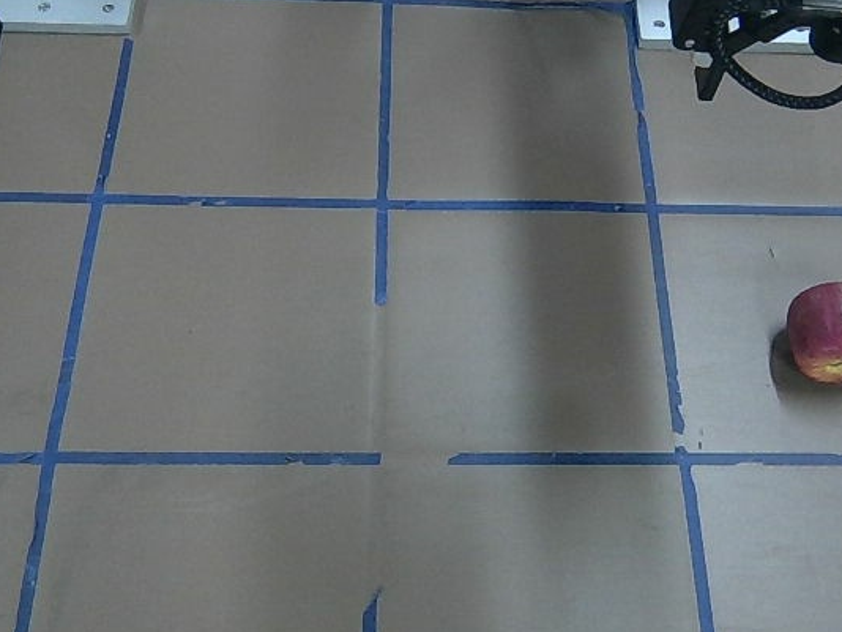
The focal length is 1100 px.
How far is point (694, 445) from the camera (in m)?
0.869
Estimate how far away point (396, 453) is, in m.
0.855
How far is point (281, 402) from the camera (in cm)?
87.2
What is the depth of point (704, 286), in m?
0.946
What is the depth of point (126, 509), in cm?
82.8
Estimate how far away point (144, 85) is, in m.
1.029
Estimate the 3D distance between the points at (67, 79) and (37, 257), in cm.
19.6
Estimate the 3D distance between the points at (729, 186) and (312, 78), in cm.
40.0
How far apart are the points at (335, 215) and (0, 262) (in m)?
0.283
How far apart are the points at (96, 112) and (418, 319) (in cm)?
36.5
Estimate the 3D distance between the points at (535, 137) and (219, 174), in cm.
29.0
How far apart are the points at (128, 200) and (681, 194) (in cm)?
49.1
